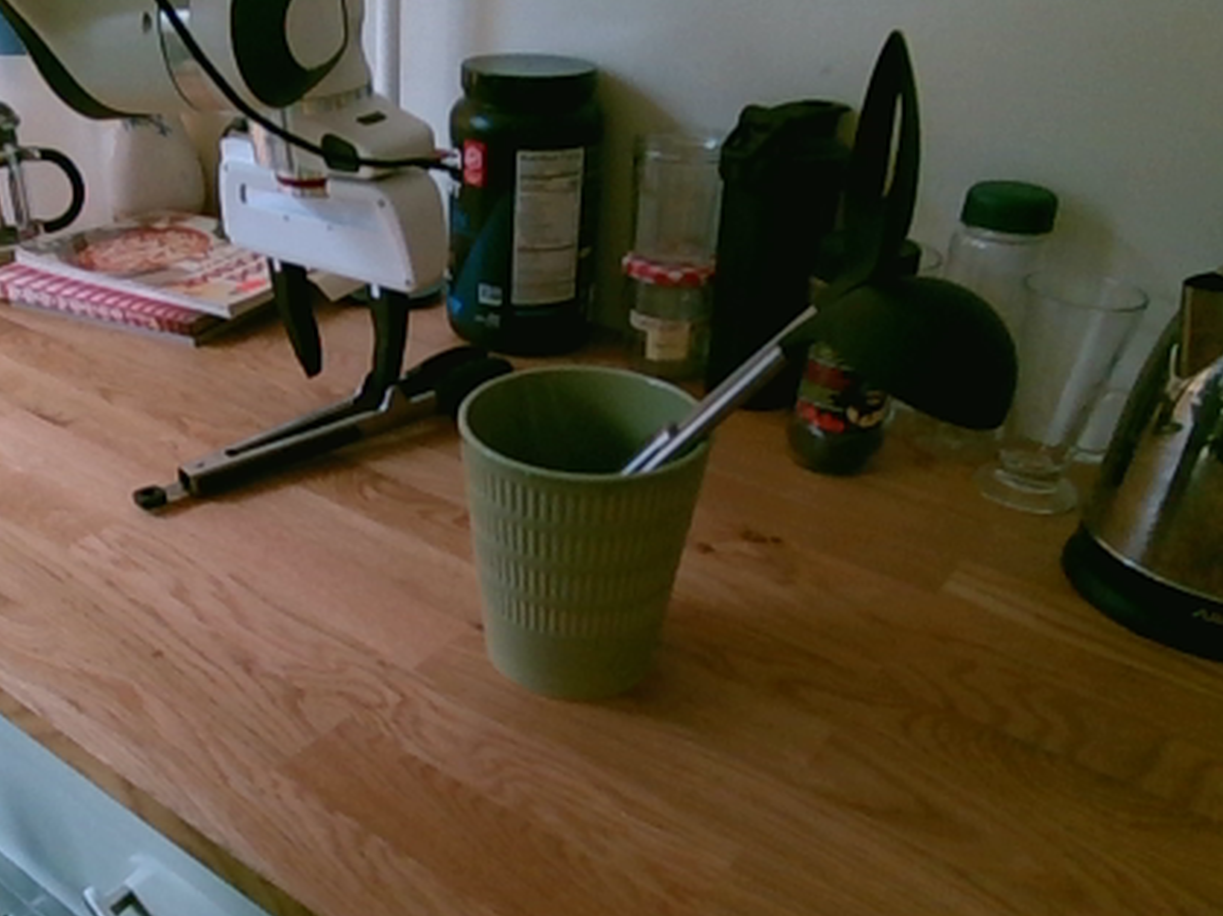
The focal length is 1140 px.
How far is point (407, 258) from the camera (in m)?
0.748
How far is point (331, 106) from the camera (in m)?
0.734
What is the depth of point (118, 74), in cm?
66.0
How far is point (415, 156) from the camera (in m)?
0.738
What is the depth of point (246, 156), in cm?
81.7
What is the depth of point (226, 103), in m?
0.659
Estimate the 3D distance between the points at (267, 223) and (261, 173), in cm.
3.7
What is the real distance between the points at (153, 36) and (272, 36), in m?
0.069
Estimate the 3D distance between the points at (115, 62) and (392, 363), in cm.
27.7
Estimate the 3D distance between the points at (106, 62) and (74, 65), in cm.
2.2
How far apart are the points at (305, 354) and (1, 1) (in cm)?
33.5
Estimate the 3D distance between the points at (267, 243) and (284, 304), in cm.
5.1
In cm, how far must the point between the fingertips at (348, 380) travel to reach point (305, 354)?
4.3
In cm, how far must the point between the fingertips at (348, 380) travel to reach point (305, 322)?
5.7
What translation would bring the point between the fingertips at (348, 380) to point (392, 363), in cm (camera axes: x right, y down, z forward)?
3.6, -0.7, -4.7
